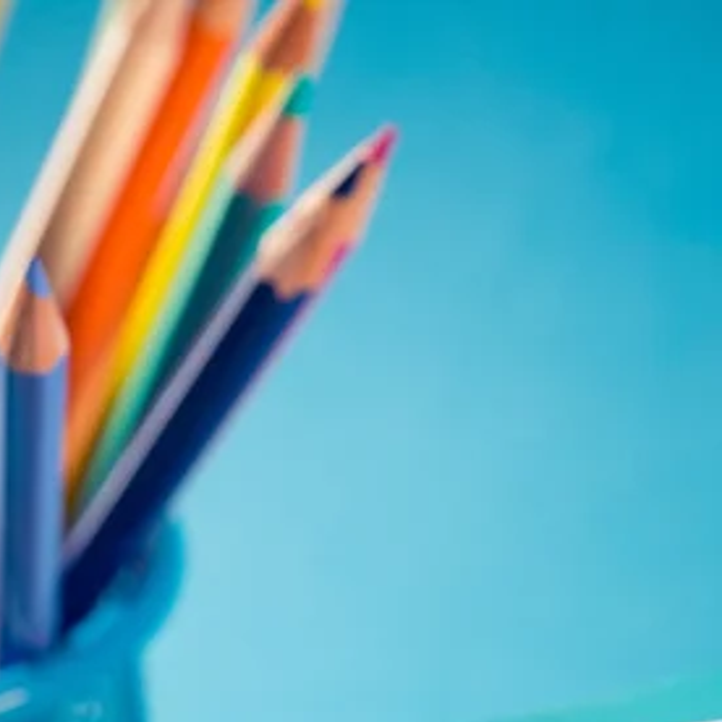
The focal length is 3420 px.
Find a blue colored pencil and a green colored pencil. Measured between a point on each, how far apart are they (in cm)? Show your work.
Blue colored pencil: pixel (221, 372), depth ≈ 35.3 cm
Green colored pencil: pixel (213, 260), depth ≈ 36.2 cm
Gap across the image ≈ 1.3 cm
Depth gap = 36.2 - 35.3 = 0.9 cm
Total distance = sqrt(gap across the image^2 + depth gap^2) = sqrt(1.3^2 + 0.9^2) = 1.6 cm
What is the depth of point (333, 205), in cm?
34.2
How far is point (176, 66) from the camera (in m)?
0.359
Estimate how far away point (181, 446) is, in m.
0.359
